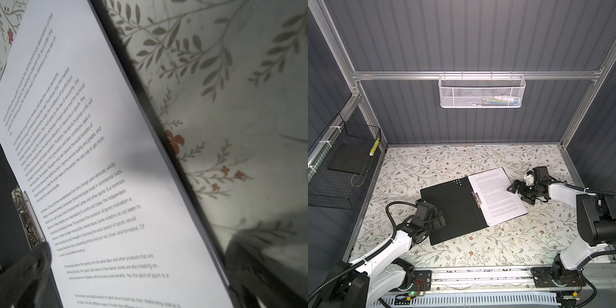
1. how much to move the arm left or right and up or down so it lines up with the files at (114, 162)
About 1.7 cm to the left and 2.4 cm up.
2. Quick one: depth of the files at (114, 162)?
The camera is 12.8 cm from the files at (114, 162).
